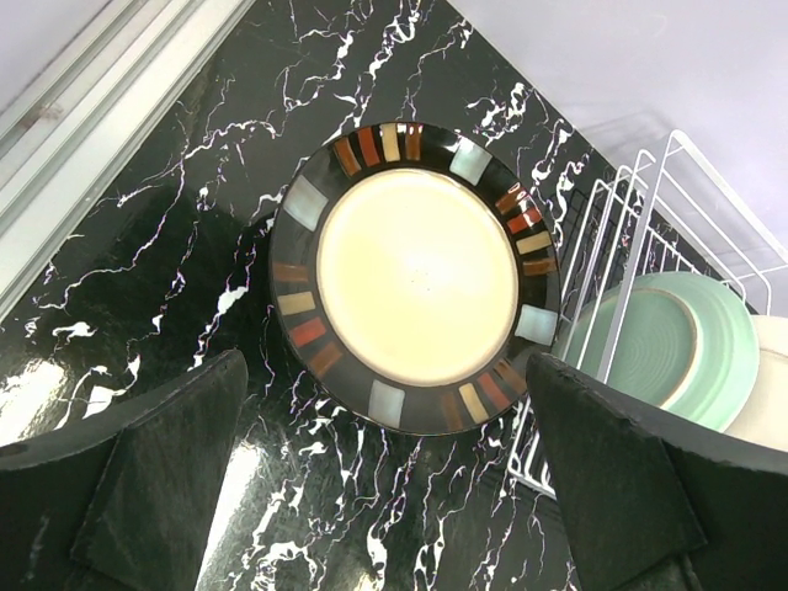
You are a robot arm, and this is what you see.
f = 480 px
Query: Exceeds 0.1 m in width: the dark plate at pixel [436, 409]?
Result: yes
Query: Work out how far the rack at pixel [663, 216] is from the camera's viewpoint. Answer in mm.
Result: 661 mm from the camera.
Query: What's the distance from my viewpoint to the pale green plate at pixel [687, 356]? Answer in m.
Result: 0.365 m.
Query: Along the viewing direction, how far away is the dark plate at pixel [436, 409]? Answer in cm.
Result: Roughly 32.4 cm.
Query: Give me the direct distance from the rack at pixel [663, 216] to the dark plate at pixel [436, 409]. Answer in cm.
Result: 51.7 cm or so.
